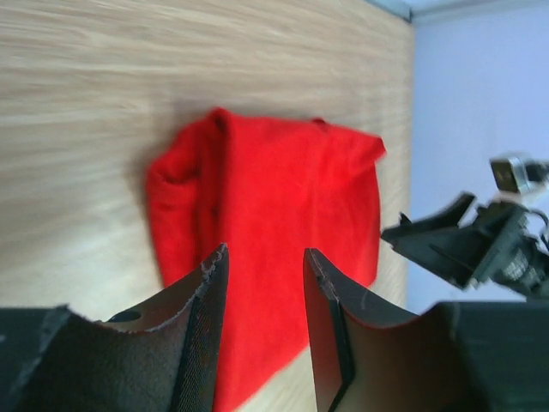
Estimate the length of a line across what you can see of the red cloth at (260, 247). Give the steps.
Actual size ≈ 19.0 cm
Edges: (253, 392), (268, 118)
Size in the image = √((268 − 253)² + (392 − 118)²) = 274 px
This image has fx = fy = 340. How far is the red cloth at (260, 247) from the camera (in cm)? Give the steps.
Depth = focal length × actual size ÷ size in the image = 340 × 19.0 ÷ 274 = 23.6 cm
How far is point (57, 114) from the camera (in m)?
0.15
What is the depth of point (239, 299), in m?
0.22
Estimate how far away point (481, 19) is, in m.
0.58
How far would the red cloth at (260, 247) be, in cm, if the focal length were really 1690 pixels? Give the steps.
Depth = focal length × actual size ÷ size in the image = 1690 × 19.0 ÷ 274 = 117.2 cm
